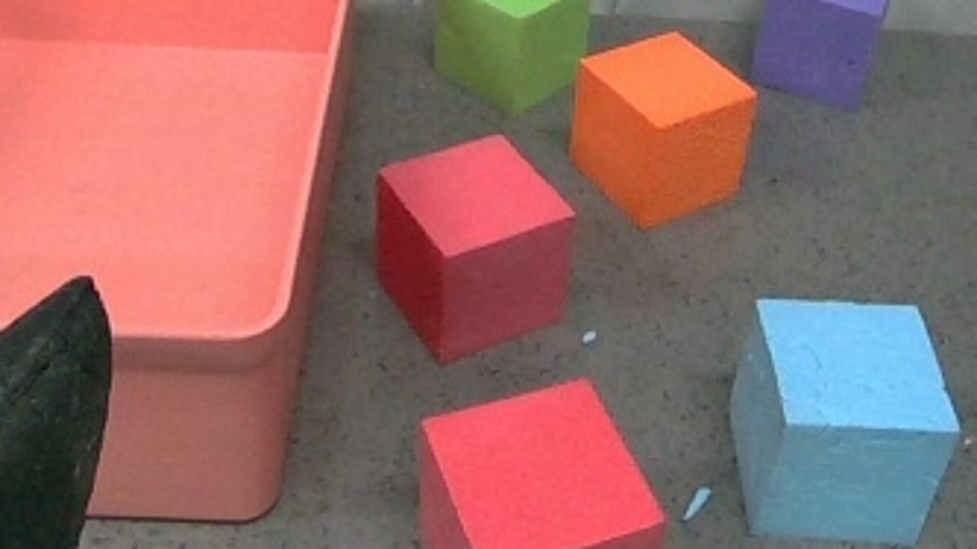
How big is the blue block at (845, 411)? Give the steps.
Actual size: about 8.3 cm
Opposite edges: (839, 538), (852, 303)
Apparent size = sqrt((852 - 839)^2 + (538 - 303)^2) = 235 px
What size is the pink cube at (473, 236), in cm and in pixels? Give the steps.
Actual size: about 8.3 cm
Opposite edges: (442, 149), (510, 337)
Apparent size = sqrt((510 - 442)^2 + (337 - 149)^2) = 200 px
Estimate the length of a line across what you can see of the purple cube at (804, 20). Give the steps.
Actual size: about 6.1 cm
Opposite edges: (765, 9), (875, 40)
Apparent size = sqrt((875 - 765)^2 + (40 - 9)^2) = 114 px
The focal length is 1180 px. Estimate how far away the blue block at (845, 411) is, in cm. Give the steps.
Distance = focal length * actual size / apparent size = 1180 * 8.3 / 235 = 41.7 cm
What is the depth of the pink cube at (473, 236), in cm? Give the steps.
Distance = focal length * actual size / apparent size = 1180 * 8.3 / 200 = 49.0 cm
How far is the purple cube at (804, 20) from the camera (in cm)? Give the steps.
Distance = focal length * actual size / apparent size = 1180 * 6.1 / 114 = 63.1 cm
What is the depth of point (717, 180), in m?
0.573
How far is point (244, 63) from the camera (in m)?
0.666
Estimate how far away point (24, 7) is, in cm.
66.1
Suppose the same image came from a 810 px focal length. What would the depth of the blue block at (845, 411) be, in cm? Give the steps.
Distance = focal length * actual size / apparent size = 810 * 8.3 / 235 = 28.6 cm
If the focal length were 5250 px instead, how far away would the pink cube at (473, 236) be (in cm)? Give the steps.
Distance = focal length * actual size / apparent size = 5250 * 8.3 / 200 = 217.9 cm
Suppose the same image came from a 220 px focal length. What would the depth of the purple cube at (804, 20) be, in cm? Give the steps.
Distance = focal length * actual size / apparent size = 220 * 6.1 / 114 = 11.8 cm
